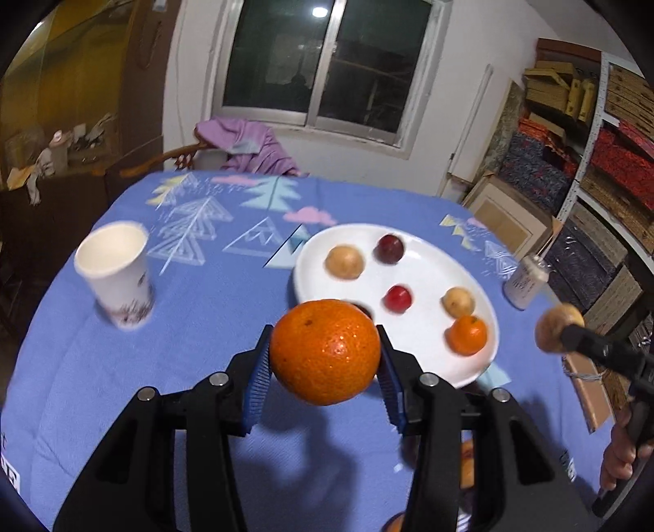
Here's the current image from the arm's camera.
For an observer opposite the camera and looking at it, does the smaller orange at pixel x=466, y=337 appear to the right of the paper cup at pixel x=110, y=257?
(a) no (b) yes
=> a
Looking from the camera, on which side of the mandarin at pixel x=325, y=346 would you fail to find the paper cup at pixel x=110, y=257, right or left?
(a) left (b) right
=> b
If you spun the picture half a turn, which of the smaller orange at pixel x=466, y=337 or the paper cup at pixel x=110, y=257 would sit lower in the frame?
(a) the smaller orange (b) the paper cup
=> b
